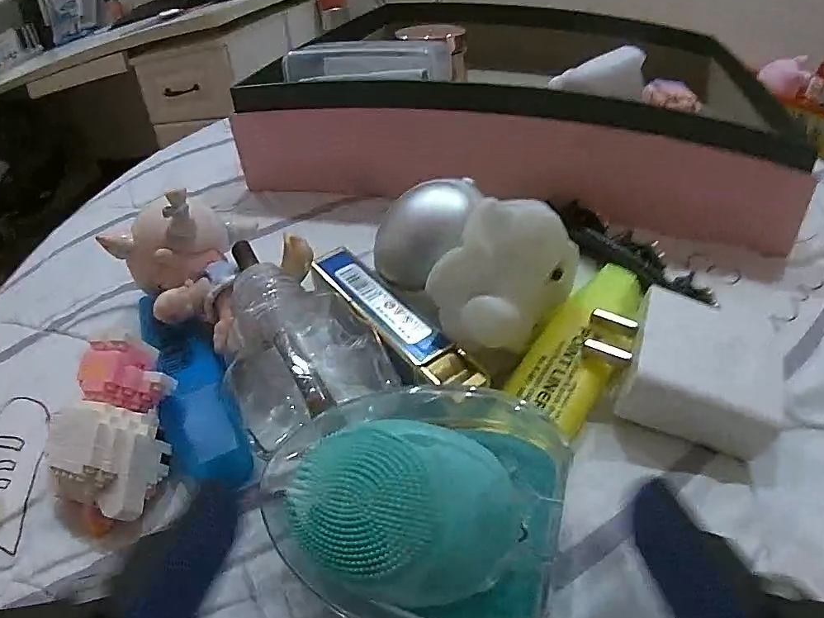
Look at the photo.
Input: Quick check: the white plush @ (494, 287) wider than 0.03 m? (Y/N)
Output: Y
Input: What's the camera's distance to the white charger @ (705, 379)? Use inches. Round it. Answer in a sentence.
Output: From where the picture was taken, the white charger @ (705, 379) is about 5 in away.
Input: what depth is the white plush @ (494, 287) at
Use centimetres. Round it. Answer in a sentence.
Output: From where the picture was taken, the white plush @ (494, 287) is about 14 cm away.
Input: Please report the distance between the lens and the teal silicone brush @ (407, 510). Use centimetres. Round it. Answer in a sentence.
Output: Looking through the camera, the teal silicone brush @ (407, 510) is about 10 cm away.
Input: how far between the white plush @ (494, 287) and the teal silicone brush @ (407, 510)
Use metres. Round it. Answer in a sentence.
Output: Measured point to point, the white plush @ (494, 287) and the teal silicone brush @ (407, 510) are 0.07 m apart.
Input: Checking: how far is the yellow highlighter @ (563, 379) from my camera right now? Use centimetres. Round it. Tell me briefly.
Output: The yellow highlighter @ (563, 379) sits 14 cm from the camera.
